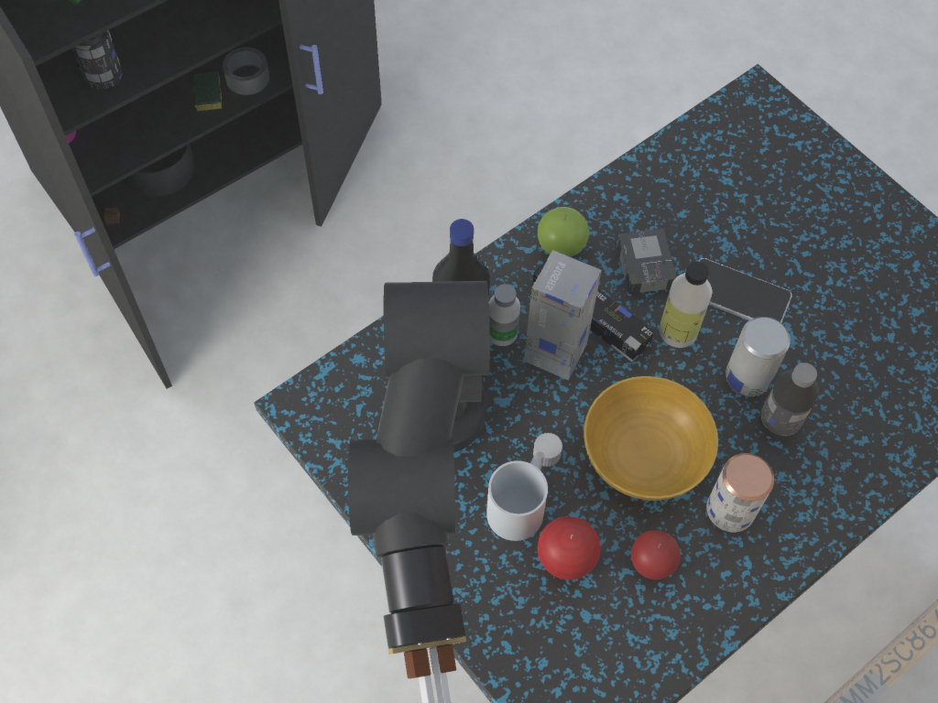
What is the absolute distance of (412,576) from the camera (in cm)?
132.6

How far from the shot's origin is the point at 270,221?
295.3cm

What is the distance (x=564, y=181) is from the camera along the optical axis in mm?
3019

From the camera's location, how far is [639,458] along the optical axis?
1749 mm

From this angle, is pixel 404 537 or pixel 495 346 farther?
pixel 495 346

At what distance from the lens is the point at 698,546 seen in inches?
66.67

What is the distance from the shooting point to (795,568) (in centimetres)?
168.0

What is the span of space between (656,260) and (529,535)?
18.41 inches

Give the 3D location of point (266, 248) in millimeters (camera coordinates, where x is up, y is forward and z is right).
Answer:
(238, 2918, -468)

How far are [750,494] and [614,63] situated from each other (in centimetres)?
183.9

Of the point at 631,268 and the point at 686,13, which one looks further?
the point at 686,13

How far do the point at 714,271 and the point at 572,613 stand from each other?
0.57 m

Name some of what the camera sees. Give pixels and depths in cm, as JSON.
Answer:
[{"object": "cap", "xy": [549, 448], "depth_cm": 172.8}, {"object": "mug", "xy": [517, 497], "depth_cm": 171.9}]

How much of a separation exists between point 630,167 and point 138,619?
132.5 centimetres

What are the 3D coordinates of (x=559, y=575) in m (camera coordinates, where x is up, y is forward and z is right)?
(-0.289, 1.629, 0.116)

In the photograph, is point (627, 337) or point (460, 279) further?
point (627, 337)

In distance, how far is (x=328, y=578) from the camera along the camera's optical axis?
254.5 cm

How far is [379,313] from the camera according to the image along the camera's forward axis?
2.84m
